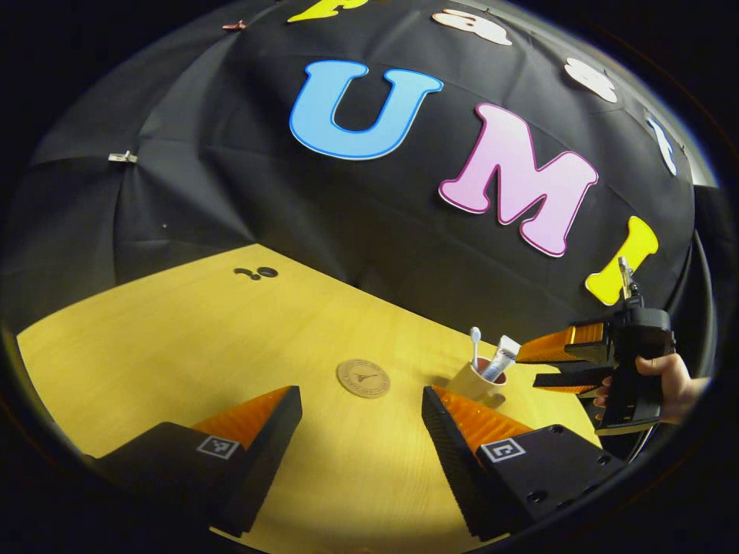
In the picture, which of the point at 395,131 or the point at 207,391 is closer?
the point at 207,391

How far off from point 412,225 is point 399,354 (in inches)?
13.03

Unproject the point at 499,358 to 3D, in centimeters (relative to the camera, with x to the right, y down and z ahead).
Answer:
(20.0, 14.0, 32.2)

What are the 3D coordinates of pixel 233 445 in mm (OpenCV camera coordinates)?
(-53, 74, 63)

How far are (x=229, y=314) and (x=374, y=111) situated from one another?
57.0 cm

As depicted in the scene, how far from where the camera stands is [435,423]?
0.112 meters

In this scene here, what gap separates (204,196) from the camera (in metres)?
0.556

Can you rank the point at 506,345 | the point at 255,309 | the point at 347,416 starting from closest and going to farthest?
1. the point at 347,416
2. the point at 506,345
3. the point at 255,309

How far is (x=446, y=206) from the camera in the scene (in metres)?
0.525

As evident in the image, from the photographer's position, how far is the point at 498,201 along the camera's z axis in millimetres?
489

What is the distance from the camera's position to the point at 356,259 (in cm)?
64.7

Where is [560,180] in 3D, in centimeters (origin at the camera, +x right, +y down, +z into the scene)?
(45.3, -26.7, 41.4)

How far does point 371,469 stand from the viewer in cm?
20.5

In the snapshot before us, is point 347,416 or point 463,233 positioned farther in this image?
point 463,233

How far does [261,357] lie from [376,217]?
0.429 metres

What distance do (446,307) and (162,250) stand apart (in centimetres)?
83.6

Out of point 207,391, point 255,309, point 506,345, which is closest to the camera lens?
point 207,391

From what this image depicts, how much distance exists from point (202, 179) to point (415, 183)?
22.92 inches

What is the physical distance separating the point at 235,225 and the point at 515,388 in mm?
886

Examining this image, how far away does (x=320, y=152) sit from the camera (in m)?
0.518

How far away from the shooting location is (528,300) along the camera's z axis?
56.0 cm

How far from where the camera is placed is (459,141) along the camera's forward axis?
1.475 feet

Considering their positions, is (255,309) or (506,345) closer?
(506,345)
